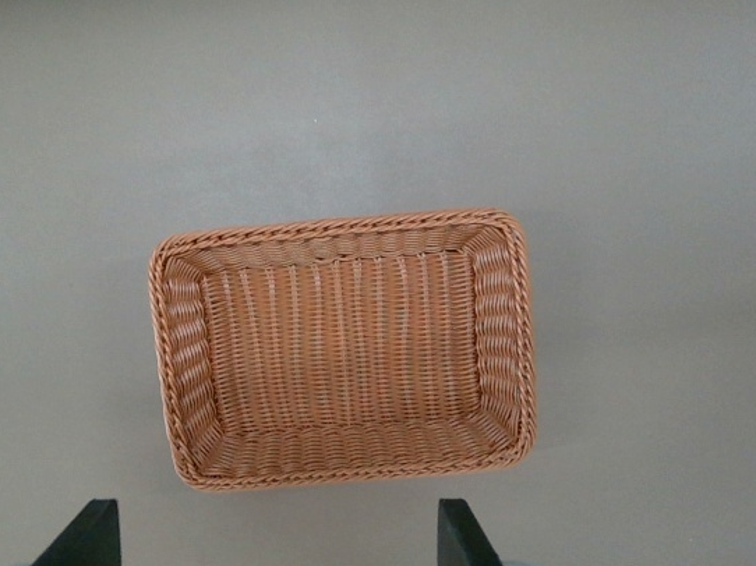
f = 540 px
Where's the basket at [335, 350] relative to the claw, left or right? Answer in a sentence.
In this image, the basket sits on the gripper's right.
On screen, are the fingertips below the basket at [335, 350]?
Yes.
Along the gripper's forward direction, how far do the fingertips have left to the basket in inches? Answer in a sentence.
The approach depth from the fingertips to the basket is about 15.4 inches.
